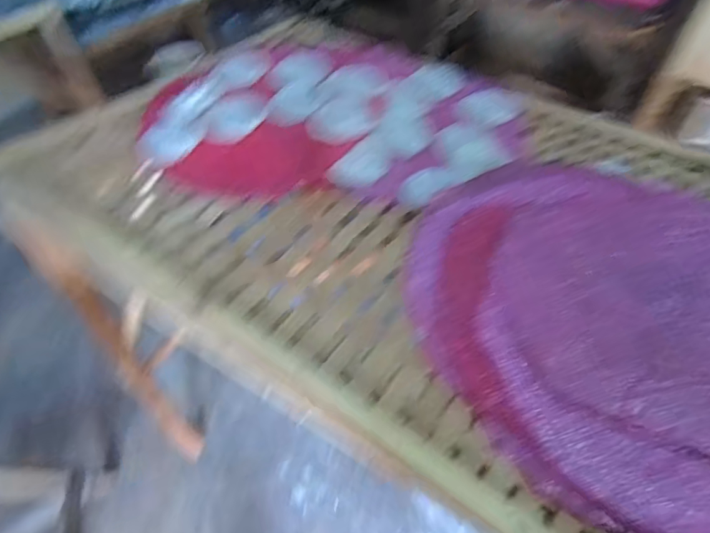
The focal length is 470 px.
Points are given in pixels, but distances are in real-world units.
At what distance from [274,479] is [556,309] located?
1.021 meters

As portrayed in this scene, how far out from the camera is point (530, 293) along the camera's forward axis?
47.0 cm

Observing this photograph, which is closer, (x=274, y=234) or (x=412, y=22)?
(x=274, y=234)

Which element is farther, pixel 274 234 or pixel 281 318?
pixel 274 234

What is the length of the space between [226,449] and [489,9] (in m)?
1.844

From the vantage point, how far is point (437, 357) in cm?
44.1

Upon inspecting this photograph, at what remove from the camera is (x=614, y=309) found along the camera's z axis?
462 mm

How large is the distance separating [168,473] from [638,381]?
1212mm

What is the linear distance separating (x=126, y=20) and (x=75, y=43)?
0.471 metres

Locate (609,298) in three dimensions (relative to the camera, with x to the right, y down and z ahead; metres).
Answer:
(0.257, 0.032, 0.471)

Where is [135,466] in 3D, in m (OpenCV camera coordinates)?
(-0.585, 0.532, 1.239)

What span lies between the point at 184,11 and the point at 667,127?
1968mm

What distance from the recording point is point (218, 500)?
1.222 metres

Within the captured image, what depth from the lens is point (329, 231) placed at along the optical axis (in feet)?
1.781

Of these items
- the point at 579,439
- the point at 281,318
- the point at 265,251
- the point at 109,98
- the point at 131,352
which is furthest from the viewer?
the point at 109,98

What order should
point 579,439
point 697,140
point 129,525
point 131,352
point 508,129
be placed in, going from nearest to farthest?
point 579,439
point 508,129
point 131,352
point 129,525
point 697,140

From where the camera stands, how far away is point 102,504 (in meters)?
1.172

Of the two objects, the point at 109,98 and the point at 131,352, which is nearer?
the point at 131,352

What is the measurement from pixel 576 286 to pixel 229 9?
7.209 ft

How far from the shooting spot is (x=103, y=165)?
598mm

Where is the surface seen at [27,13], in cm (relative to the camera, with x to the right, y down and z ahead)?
(-119.9, -92.5, 170.3)

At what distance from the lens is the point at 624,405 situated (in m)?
0.399

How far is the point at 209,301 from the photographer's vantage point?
1.488 feet
